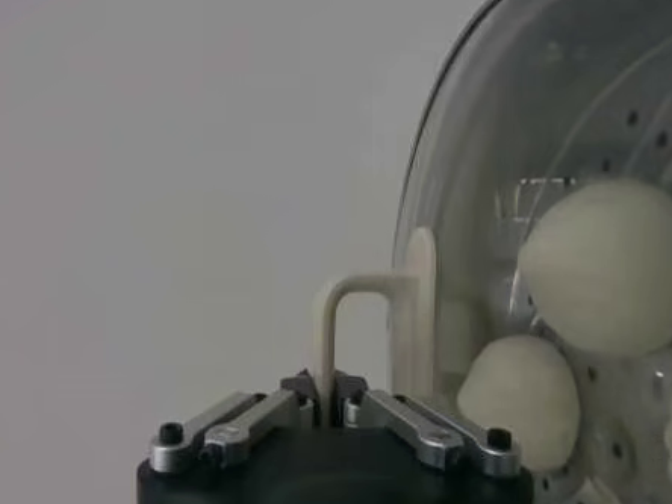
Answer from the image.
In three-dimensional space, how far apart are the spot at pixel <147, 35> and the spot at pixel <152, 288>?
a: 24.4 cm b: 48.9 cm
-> a
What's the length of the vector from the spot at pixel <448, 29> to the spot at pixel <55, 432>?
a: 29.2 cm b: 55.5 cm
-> b
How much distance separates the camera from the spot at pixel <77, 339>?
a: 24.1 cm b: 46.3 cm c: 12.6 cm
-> b
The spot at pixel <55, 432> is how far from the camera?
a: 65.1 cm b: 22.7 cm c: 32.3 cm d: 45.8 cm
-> d
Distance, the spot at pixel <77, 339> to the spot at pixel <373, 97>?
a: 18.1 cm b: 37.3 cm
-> b
